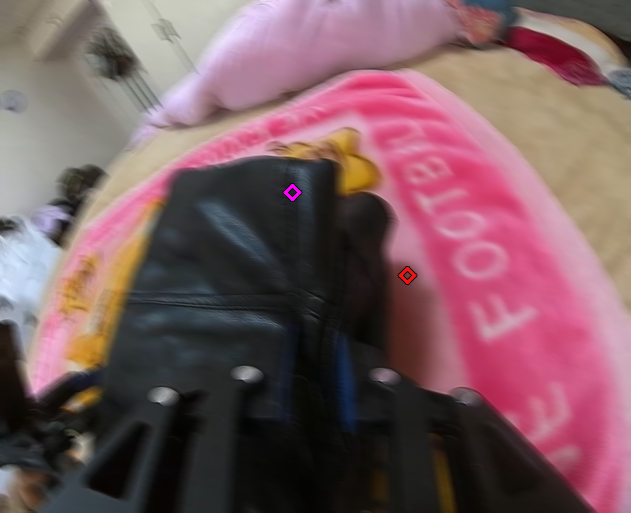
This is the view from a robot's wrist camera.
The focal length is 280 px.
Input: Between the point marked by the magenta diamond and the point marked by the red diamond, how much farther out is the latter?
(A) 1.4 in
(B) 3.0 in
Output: B
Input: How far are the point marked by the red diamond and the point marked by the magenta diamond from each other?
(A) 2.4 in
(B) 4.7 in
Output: B
